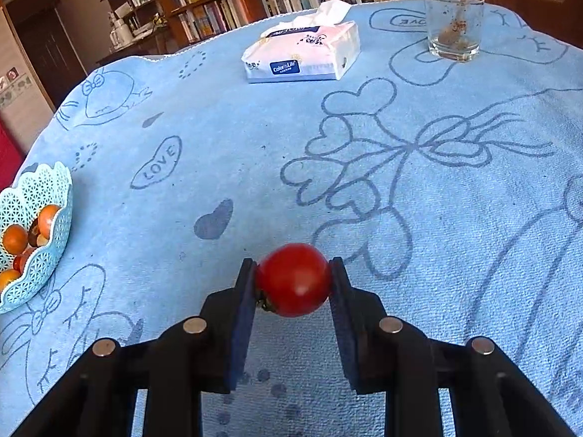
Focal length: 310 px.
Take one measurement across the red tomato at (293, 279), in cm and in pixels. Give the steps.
Actual size ≈ 2.7 cm
Endpoints: (285, 245), (302, 315)
Size in the image = √((302 - 285)² + (315 - 245)²) = 72 px
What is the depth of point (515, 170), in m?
0.173
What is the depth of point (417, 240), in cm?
16.4
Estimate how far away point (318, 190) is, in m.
0.216
